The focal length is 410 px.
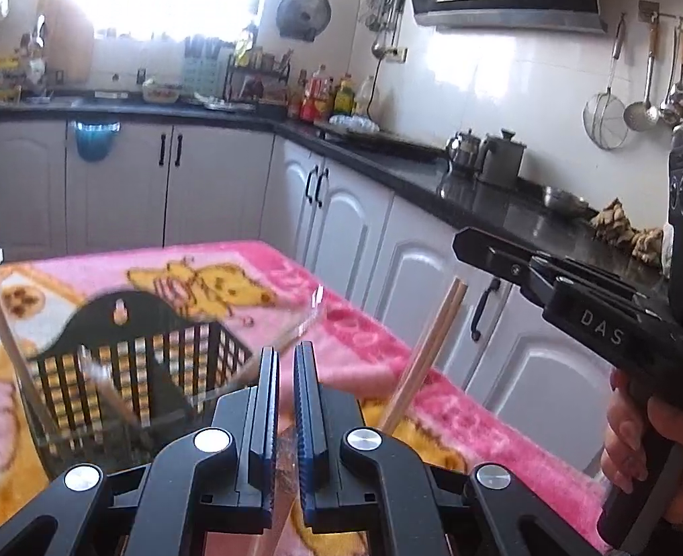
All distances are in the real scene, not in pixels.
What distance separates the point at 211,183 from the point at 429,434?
1388 mm

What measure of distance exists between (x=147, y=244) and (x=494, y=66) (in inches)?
59.78

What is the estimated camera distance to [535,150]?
1.195 m

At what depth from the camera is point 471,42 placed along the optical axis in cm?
137.3

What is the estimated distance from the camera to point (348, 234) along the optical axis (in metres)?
1.158

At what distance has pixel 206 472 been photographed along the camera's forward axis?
0.069 m

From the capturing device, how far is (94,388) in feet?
0.901

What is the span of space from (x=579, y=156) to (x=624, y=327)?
116.9cm

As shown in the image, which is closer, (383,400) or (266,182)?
(383,400)

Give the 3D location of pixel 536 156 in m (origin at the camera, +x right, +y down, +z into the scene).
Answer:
(0.641, -0.376, 1.192)

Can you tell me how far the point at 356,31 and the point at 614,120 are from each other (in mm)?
1601

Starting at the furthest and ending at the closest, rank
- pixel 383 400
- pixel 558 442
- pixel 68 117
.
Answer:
pixel 68 117 > pixel 558 442 > pixel 383 400

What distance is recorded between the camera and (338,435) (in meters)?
0.085

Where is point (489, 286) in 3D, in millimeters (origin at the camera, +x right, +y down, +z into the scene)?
(266, 17, 711)

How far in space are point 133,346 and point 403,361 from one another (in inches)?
14.24

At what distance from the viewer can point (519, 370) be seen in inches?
26.06

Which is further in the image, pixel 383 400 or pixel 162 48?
pixel 162 48

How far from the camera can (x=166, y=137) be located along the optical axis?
1389 mm

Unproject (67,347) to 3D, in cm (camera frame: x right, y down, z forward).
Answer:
(-19.3, 5.2, 24.6)

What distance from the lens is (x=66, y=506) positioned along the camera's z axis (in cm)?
5.1

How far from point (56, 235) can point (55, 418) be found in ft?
4.714

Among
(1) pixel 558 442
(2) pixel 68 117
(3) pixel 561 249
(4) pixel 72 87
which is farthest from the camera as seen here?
(4) pixel 72 87

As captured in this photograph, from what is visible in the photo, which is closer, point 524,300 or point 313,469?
point 313,469
